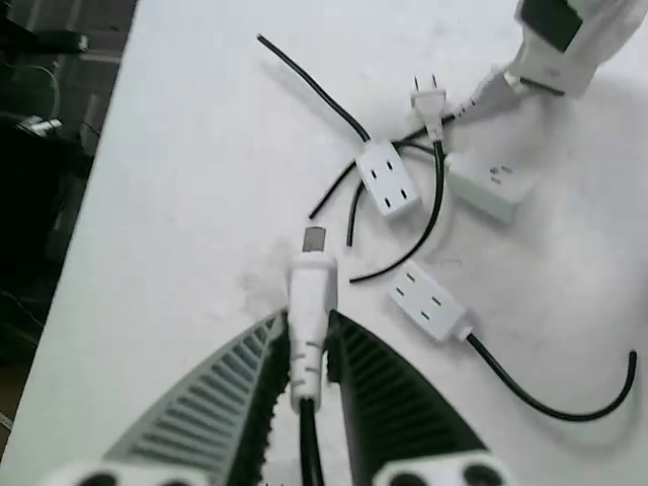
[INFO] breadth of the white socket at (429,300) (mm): 30
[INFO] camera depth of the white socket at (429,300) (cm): 30
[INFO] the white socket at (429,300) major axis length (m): 0.06
